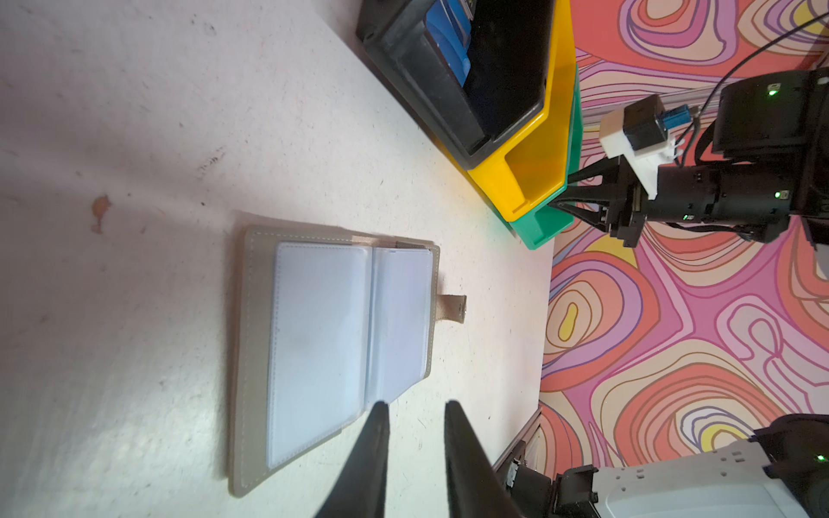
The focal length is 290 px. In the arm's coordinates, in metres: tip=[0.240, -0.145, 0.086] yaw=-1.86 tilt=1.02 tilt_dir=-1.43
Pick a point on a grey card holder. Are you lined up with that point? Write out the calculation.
Grey card holder: at (323, 341)
Going straight down, the gripper lands at: (284, 364)
Offset right in the image ≈ 0.019 m
Offset up in the image ≈ 0.005 m
Image right, in the arm's axes = (cos(yaw), sin(yaw)) = (cos(-1.86), sin(-1.86)) = (-0.285, -0.958)
Image up, in the arm's axes = (-sin(yaw), cos(yaw)) = (0.958, -0.285)
Move = offset right · image right + offset up · image up = 0.019 · (-0.285, -0.958) + 0.005 · (0.958, -0.285) = (-0.001, -0.020) m
New position = tip + move = (0.240, -0.145) + (-0.001, -0.020) = (0.239, -0.165) m
Distance to move = √((-0.001)² + (-0.020)²) = 0.02002 m
Lined up (within 0.02 m)? 0.02002 ≥ 0.02, so no
